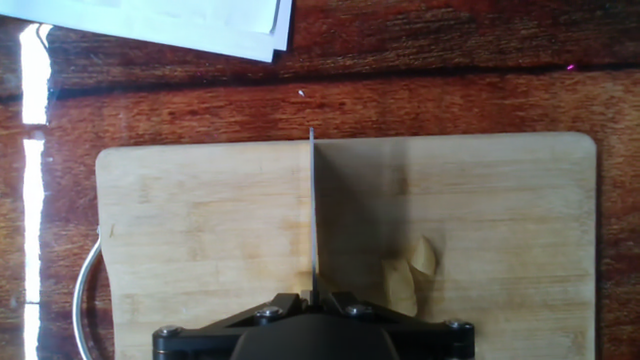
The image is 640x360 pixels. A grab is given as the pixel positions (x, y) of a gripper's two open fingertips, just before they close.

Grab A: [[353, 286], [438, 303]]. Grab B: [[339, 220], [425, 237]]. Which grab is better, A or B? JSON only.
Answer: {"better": "A", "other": "misses"}

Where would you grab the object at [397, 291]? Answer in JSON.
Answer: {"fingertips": [[368, 286], [426, 281]]}

